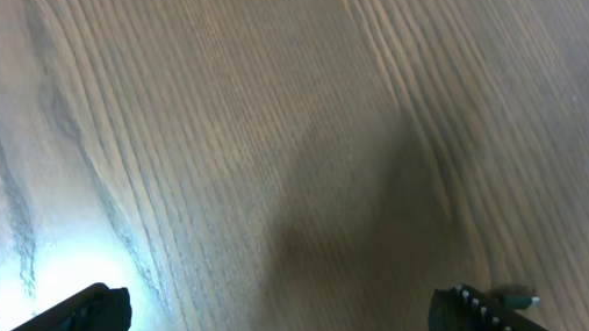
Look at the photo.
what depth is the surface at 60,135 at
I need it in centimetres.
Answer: Roughly 21.8 centimetres.
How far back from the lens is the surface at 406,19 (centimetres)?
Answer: Close to 27.4 centimetres.
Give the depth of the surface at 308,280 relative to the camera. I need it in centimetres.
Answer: Roughly 22.7 centimetres.
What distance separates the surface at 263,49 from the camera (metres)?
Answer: The camera is 0.250 metres from the surface at 263,49.
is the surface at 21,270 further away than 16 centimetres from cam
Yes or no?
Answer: yes
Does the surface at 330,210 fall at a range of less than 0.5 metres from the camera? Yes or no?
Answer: yes
